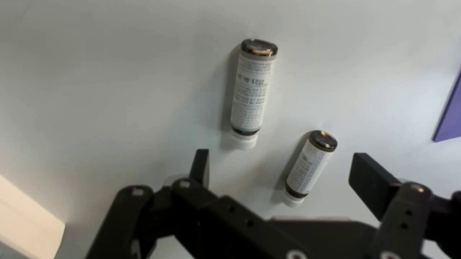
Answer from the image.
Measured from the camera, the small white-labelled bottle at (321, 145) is 0.22 m away.
